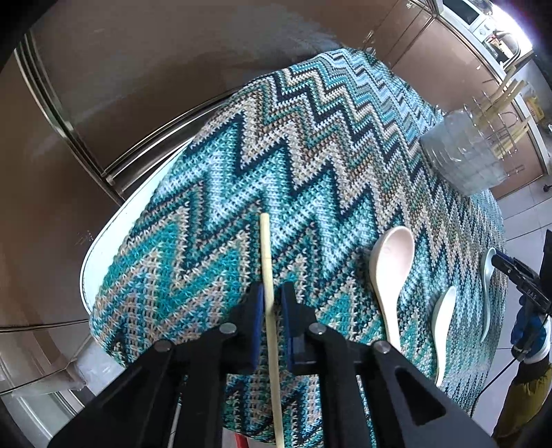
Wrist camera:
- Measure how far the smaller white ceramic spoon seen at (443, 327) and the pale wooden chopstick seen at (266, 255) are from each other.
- 19cm
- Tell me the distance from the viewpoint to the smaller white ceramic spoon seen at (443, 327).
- 14cm
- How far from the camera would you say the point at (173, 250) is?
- 11cm
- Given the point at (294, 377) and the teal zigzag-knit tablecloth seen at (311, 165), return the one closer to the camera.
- the point at (294, 377)
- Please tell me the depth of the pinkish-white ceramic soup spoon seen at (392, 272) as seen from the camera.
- 13cm
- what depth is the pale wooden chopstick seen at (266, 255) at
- 12cm
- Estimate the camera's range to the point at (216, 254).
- 12cm
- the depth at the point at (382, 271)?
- 13cm
